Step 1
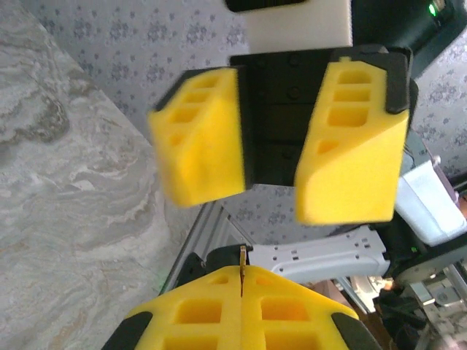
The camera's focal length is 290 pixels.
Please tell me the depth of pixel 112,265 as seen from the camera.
Roughly 16.5 inches

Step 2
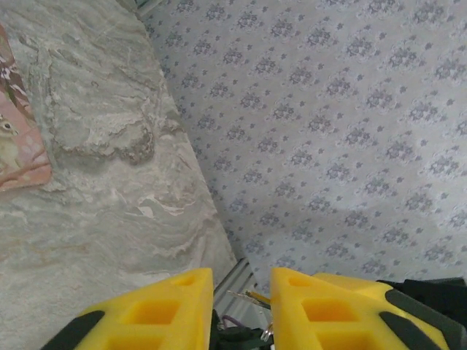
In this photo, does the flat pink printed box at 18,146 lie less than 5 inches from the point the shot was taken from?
No

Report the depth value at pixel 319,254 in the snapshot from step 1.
Roughly 15.1 inches

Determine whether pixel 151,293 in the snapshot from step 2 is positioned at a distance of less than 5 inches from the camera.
Yes

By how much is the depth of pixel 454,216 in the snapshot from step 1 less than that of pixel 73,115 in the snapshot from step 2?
5.2 inches

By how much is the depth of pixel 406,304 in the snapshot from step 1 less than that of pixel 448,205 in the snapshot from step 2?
6.0 inches

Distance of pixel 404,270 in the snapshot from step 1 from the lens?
Roughly 13.9 inches

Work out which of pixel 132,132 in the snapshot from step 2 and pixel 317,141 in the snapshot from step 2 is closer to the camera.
Pixel 132,132 in the snapshot from step 2

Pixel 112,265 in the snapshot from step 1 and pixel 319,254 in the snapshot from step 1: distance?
Roughly 11.6 inches

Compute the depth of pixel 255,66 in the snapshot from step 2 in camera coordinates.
Roughly 26.3 inches

